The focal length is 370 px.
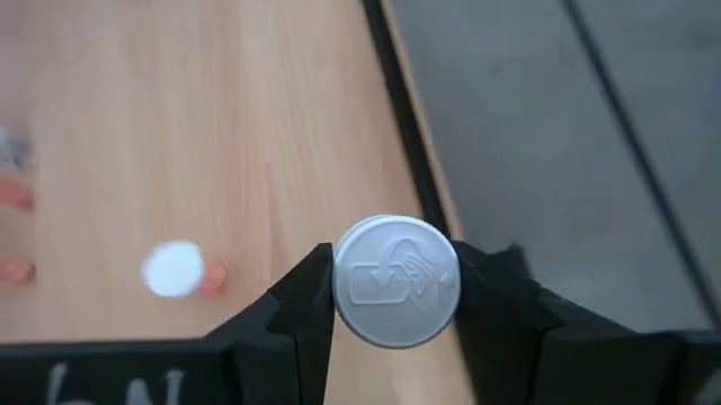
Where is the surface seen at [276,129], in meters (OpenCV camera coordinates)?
(-0.061, -0.054, 0.271)

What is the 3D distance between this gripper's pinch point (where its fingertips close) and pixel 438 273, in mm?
20

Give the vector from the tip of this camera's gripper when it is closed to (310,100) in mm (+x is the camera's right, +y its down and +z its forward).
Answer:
(-49, -97, 173)

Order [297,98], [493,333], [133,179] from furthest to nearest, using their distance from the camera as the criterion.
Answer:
[133,179] > [297,98] > [493,333]

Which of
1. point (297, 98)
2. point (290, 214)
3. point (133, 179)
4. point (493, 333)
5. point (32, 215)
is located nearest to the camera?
point (493, 333)

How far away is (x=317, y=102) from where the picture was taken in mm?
282

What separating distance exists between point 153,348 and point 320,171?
0.234m

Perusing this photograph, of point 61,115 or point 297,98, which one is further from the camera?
point 61,115

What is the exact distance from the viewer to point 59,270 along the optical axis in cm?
34.3

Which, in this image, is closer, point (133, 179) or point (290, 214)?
point (290, 214)

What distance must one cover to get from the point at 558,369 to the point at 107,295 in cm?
37.7

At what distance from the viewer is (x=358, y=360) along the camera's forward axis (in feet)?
0.773

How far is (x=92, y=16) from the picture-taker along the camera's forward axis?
1.257 feet

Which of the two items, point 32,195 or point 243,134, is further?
point 32,195

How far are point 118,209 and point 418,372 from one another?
0.289 metres

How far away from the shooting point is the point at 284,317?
64 millimetres

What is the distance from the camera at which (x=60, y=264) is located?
1.127ft

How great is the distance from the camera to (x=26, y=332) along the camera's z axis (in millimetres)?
332

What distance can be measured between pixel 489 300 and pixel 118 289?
1.139 ft

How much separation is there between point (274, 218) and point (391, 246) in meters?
0.172

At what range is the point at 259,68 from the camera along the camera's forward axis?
0.285m

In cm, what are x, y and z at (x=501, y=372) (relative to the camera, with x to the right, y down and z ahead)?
(3.0, 3.6, 7.6)

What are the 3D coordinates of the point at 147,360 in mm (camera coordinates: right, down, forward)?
(-20, 15, 34)

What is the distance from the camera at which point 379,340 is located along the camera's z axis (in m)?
0.086

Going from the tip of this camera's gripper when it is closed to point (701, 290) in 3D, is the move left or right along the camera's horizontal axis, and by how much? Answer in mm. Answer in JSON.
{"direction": "right", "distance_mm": 750}

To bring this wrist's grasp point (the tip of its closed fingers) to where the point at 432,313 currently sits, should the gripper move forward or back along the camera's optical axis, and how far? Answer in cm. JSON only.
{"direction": "back", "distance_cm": 2.1}

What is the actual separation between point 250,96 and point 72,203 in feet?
0.731
